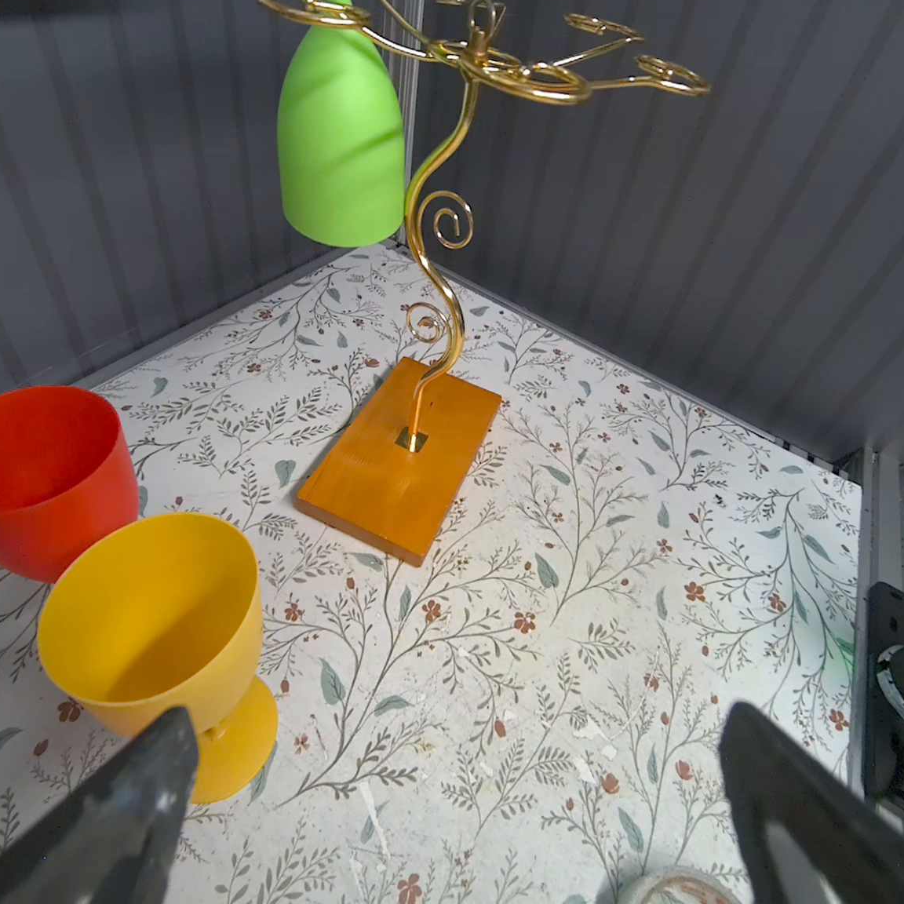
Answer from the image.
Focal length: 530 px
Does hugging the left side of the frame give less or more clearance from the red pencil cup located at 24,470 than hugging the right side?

less

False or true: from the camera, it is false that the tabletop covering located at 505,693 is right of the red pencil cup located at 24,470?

false

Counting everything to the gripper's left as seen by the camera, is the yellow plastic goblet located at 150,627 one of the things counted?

yes

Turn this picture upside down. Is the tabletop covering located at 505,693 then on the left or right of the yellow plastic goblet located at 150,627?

left

